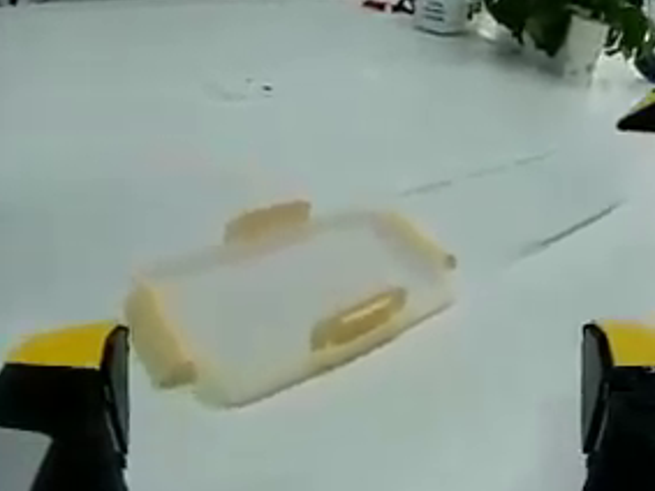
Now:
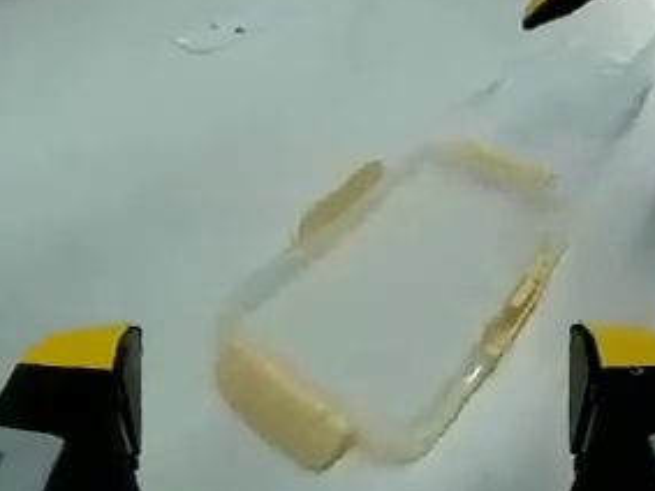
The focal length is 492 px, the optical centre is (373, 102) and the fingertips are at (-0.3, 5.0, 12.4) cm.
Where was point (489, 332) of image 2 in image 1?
[316, 337]
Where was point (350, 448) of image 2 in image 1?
[191, 381]
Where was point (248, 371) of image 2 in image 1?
[146, 306]
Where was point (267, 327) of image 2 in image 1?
[172, 291]
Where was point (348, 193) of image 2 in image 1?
[272, 216]
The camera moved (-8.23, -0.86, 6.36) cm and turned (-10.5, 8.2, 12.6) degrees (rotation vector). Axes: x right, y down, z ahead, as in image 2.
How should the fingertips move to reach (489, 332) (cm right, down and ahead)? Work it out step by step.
Same point in image 1: (316, 337)
Lens distortion: significant, but it mostly cancels in the depth
Without the rotation = (316, 337) rotated by (10.5, -8.2, -12.6) degrees = (291, 252)
Disparity in x = 291 - 489 = -198 px
Pixels from centre = 291 - 373 = -82 px
Depth = (focal length · move right - pixels from centre · move ahead) / disparity = (492 · (-8.23) - (-82) · 6.36) / (-198) = (-4049.16 - (-521.52)) / (-198) = -3527.64 / (-198) = 17.8 cm
Right of the camera ≈ 4.7 cm
Down from the camera ≈ 9.2 cm
Offset = (right, down, depth) - fingertips = (4.7, 9.2, 17.8) - (-0.3, 5.0, 12.4) = (5.0, 4.2, 5.4) cm
Between the fingers? no
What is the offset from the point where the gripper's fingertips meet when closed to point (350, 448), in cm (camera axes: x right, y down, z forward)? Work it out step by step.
Same point in image 1: (191, 381)
Lens distortion: too large to triangulate
Estimated depth ≈ 14.9 cm
Right of the camera ≈ -0.8 cm
Down from the camera ≈ 12.8 cm
Offset = (right, down, depth) - fingertips = (-0.8, 12.8, 14.9) - (-0.3, 5.0, 12.4) = (-0.5, 7.8, 2.5) cm
Between the fingers? no
